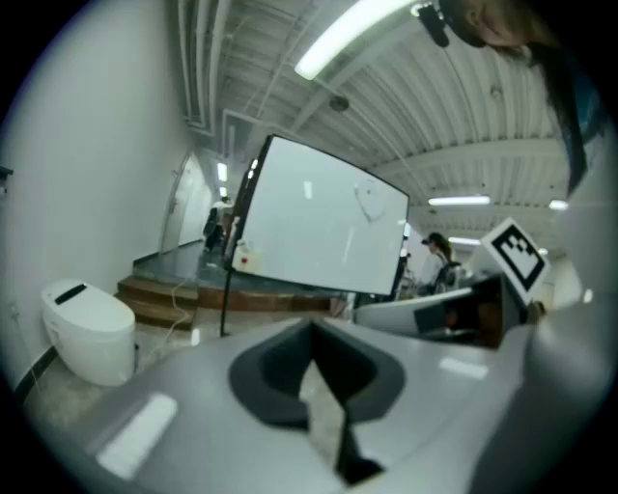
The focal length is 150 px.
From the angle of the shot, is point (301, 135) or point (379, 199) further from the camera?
point (301, 135)

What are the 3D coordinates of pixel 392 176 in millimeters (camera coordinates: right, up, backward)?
(1713, 1484, -2652)

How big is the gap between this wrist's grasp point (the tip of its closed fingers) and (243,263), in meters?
0.67

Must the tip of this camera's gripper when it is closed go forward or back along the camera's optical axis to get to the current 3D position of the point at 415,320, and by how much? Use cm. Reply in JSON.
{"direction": "back", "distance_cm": 2.0}

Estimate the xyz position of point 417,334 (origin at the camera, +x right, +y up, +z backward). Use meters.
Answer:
(0.080, -0.066, -0.085)

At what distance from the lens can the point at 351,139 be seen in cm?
199.9

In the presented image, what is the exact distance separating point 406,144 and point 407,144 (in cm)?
8.7

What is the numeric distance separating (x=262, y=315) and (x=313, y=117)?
293.5cm

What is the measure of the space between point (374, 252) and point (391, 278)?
30.1 centimetres

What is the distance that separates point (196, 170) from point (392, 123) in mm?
4045

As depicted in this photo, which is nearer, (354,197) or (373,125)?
(354,197)

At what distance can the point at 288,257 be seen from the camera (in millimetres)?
856

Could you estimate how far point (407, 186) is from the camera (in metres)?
2.86

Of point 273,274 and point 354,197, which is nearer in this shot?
point 273,274

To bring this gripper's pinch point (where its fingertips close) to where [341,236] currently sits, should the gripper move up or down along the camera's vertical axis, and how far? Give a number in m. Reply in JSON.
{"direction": "up", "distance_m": 0.117}

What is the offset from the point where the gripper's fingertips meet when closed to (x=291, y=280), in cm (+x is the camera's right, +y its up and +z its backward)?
(-12.9, -15.4, -75.7)

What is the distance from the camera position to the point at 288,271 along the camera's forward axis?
0.86 metres

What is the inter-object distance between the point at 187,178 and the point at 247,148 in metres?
1.49

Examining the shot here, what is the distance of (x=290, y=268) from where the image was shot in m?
0.86

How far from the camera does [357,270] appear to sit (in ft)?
3.27

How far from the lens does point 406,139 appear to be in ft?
5.25

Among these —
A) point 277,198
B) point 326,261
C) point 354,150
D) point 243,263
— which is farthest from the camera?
point 354,150

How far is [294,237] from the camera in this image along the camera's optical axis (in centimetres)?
86.0

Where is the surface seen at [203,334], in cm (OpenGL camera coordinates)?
(-106.2, -87.0, -111.1)

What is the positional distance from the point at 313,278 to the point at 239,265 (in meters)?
0.44

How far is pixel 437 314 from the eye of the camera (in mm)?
82

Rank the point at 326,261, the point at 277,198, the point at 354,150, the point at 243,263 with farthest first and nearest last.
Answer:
1. the point at 354,150
2. the point at 326,261
3. the point at 277,198
4. the point at 243,263
